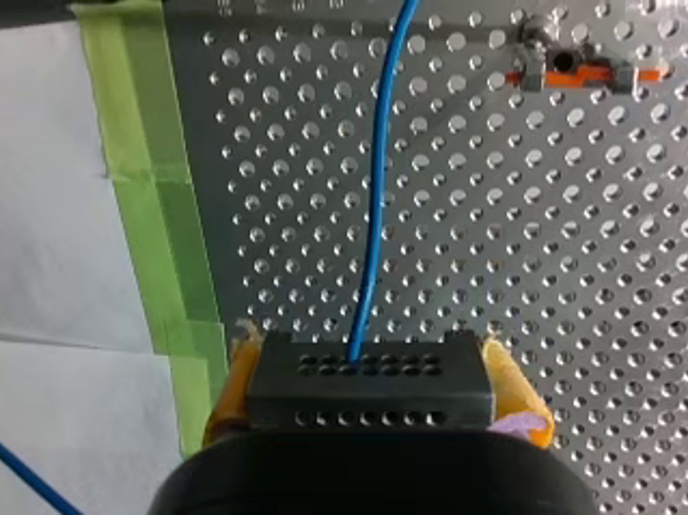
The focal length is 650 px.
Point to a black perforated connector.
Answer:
[367, 380]

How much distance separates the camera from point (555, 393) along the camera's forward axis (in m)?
0.393

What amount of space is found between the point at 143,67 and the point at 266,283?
0.461ft

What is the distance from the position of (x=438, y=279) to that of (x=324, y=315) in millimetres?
75

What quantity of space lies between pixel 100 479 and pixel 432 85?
384 mm

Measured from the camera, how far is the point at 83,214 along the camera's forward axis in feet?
1.337

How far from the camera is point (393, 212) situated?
1.204 ft

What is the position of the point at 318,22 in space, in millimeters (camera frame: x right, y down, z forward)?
(-13, -121, 339)

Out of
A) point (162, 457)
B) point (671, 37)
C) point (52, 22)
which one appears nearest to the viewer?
point (671, 37)

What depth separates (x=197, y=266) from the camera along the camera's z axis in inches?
15.96

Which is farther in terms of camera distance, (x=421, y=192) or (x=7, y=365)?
(x=7, y=365)

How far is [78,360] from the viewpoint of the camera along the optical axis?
0.453 m

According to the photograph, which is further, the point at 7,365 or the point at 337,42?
the point at 7,365

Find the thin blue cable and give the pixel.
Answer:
(378, 182)

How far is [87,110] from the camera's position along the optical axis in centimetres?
38.1

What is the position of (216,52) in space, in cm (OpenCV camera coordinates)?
(-6.8, -11.0, 35.4)

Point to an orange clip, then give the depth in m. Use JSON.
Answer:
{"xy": [589, 72], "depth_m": 0.177}

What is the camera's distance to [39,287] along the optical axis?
436mm

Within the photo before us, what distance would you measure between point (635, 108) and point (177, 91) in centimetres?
24.2

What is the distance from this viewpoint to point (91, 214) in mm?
406
